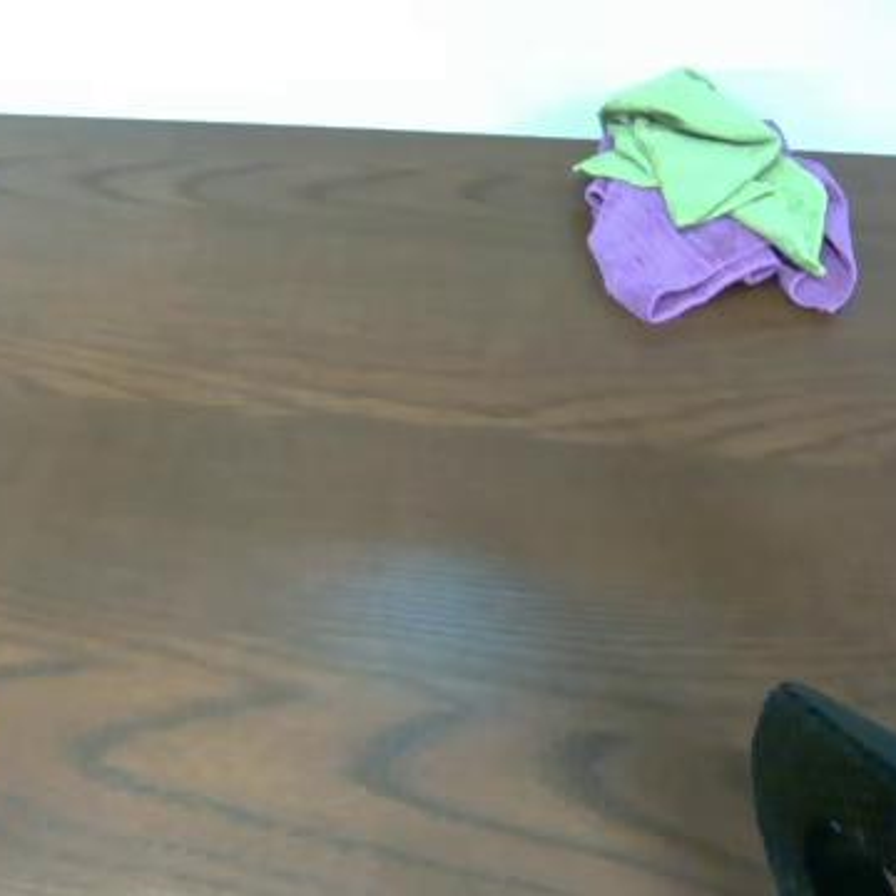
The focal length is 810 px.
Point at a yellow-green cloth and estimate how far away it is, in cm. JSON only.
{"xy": [700, 150], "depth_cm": 58.0}
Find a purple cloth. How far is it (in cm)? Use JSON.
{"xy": [668, 265], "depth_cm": 56.1}
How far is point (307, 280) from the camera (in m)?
0.608
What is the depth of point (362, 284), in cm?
60.1
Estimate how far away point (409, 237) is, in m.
0.636
